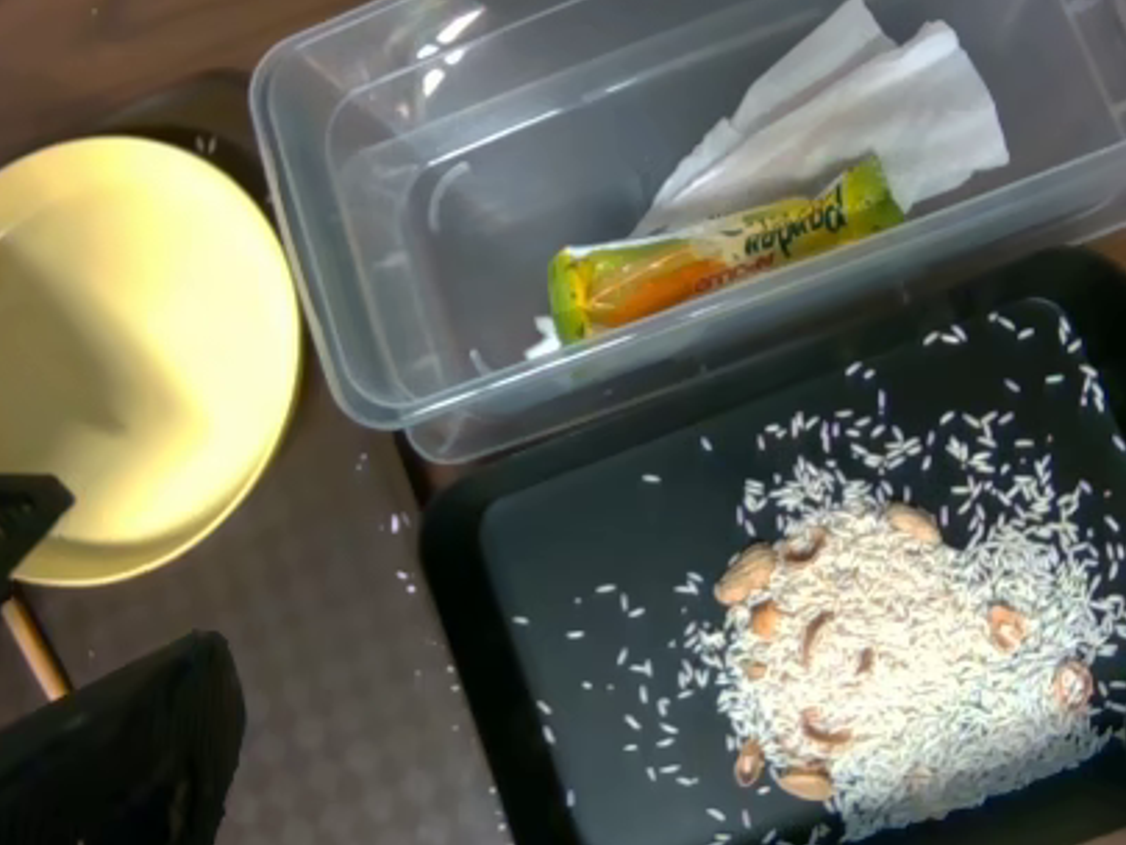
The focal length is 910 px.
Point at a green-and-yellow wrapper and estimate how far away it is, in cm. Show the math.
Position in the image: (621, 279)
Endpoints: (551, 300), (888, 196)
Apparent size = √((888 - 551)² + (300 - 196)²) = 353 px
Actual size ≈ 13.1 cm
Depth = focal length × actual size / apparent size = 910 × 13.1 / 353 = 33.8 cm
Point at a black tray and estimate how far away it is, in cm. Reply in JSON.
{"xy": [554, 526], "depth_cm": 35.6}
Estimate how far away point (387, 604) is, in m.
0.361
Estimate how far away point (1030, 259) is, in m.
0.346
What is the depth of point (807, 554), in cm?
34.4
